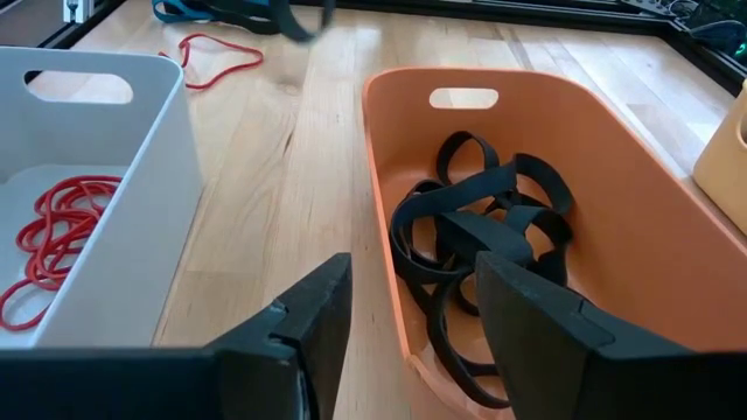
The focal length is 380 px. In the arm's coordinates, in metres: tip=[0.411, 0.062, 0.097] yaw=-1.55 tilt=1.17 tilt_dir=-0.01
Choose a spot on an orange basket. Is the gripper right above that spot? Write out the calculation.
Orange basket: pixel (657, 256)
Spot straight below the gripper: (378, 399)
Error right in the picture ≈ 0.133 m
Error up in the picture ≈ 0.052 m
Picture right, in the arm's axes = (cos(yaw), sin(yaw)) = (cos(-1.55), sin(-1.55)) = (0.021, -1.000)
Picture up, in the arm's axes = (-sin(yaw), cos(yaw)) = (1.000, 0.021)
Move = error right * picture right + error up * picture up = 0.133 * (0.021, -1.000) + 0.052 * (1.000, 0.021) = (0.055, -0.132) m
Goal = tip + move = (0.411, 0.062) + (0.055, -0.132) = (0.466, -0.070) m
Distance to move = sqrt(0.055^2 + (-0.132)^2) = 0.143 m
Lined up (within 0.02 m)? 0.143 >= 0.02, so no
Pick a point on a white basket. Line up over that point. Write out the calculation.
White basket: pixel (65, 139)
Spot straight below the gripper: (378, 399)
Error right in the picture ≈ -0.204 m
Error up in the picture ≈ 0.138 m
Picture right, in the arm's axes = (cos(yaw), sin(yaw)) = (cos(-1.55), sin(-1.55)) = (0.021, -1.000)
Picture up, in the arm's axes = (-sin(yaw), cos(yaw)) = (1.000, 0.021)
Move = error right * picture right + error up * picture up = -0.204 * (0.021, -1.000) + 0.138 * (1.000, 0.021) = (0.134, 0.207) m
Goal = tip + move = (0.411, 0.062) + (0.134, 0.207) = (0.545, 0.269) m
Distance to move = sqrt(0.134^2 + 0.207^2) = 0.247 m
Lined up already (within 0.02 m)? 0.247 >= 0.02, so no
